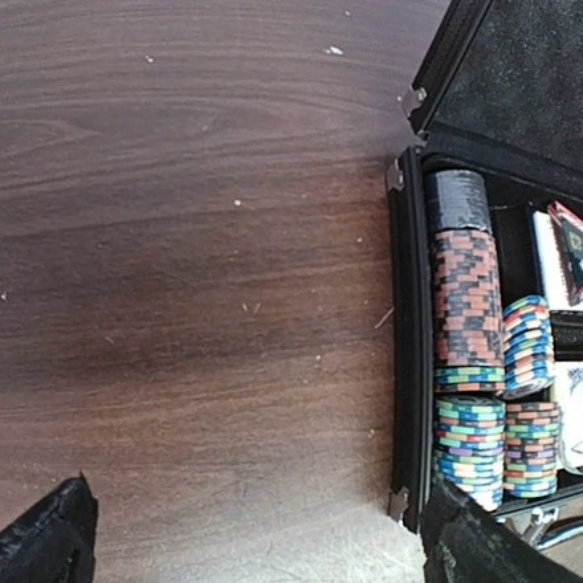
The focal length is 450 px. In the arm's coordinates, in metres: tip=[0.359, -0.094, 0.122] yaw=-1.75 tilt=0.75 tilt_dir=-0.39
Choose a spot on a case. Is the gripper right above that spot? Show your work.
Case: at (538, 92)
Where the gripper would land: (211, 459)
Offset right in the image ≈ 0.172 m
Offset up in the image ≈ 0.190 m
Image right, in the arm's axes = (cos(yaw), sin(yaw)) = (cos(-1.75), sin(-1.75)) = (-0.178, -0.984)
Image up, in the arm's axes = (-sin(yaw), cos(yaw)) = (0.984, -0.178)
Move = offset right * image right + offset up * image up = 0.172 * (-0.178, -0.984) + 0.190 * (0.984, -0.178) = (0.156, -0.203) m
Target = tip + move = (0.359, -0.094) + (0.156, -0.203) = (0.515, -0.297) m
Length of the move = sqrt(0.156^2 + (-0.203)^2) = 0.256 m
Lined up (within 0.02 m)? 0.256 >= 0.02, so no
